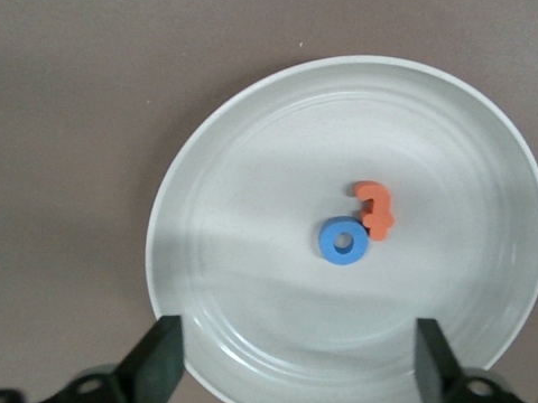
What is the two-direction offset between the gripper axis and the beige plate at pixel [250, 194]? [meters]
0.03 meters to the left, 0.04 meters up.
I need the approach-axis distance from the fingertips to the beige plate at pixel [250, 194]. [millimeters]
57 millimeters.
